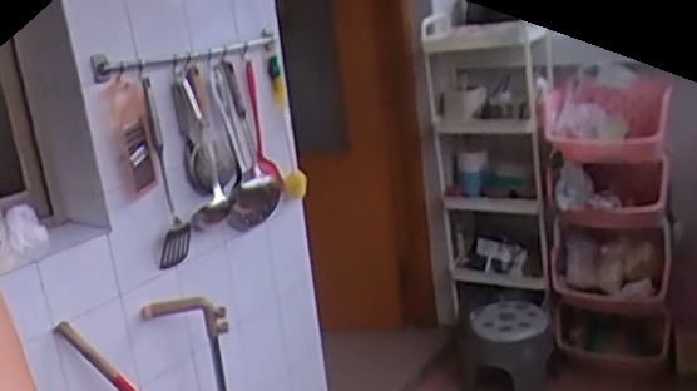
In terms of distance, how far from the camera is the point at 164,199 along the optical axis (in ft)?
4.467

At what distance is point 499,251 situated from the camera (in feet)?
7.391

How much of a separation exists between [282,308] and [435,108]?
33.36 inches

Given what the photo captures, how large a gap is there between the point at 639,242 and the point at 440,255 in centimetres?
60.8

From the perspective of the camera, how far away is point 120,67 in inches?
50.51

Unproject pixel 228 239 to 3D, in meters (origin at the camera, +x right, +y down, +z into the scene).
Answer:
(-0.256, 0.095, 1.548)

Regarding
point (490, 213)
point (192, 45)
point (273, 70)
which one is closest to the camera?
point (192, 45)

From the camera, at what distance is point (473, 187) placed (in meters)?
2.260

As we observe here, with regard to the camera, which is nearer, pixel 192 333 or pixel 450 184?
pixel 192 333

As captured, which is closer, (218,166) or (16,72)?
(16,72)

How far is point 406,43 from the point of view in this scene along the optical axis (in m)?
2.123

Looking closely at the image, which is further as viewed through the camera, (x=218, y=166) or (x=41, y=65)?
(x=218, y=166)

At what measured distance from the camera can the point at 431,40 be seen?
6.888 feet

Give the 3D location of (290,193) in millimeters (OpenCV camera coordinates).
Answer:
(-131, -4, 1631)

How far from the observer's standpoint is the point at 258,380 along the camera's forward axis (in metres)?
1.631

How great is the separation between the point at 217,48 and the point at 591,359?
1.452 metres

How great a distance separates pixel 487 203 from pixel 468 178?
116mm

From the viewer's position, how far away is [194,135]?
1418 millimetres

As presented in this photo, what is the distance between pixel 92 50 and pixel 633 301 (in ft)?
5.382

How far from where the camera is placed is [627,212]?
83.50 inches

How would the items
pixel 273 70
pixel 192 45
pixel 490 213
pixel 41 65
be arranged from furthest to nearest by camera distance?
pixel 490 213 → pixel 273 70 → pixel 192 45 → pixel 41 65

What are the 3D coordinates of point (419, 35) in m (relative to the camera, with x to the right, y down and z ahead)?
(0.209, -0.472, 2.141)

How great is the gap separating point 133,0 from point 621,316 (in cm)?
167.9
